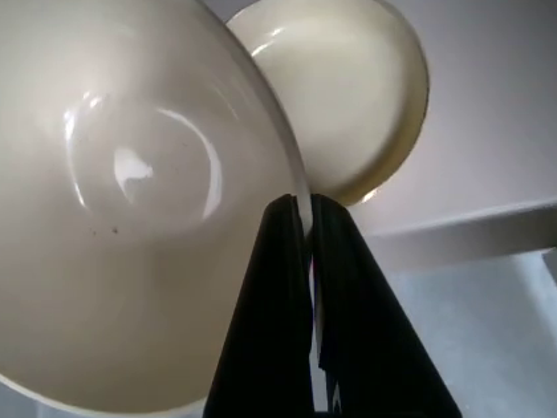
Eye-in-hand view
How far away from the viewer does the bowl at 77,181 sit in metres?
0.192 m or so.
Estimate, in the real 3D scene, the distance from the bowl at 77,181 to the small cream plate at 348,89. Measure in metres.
Just about 0.184 m.
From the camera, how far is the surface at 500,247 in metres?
It's roughly 0.488 m from the lens.
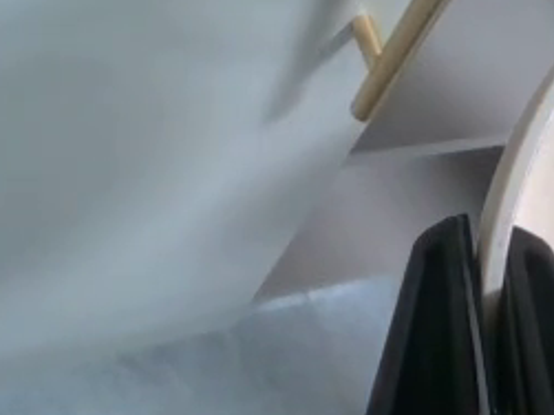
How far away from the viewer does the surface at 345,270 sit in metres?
0.757 m or so.
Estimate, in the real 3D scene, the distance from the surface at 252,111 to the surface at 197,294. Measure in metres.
Just about 0.277 m.
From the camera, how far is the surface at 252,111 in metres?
It's roughly 0.339 m from the lens.
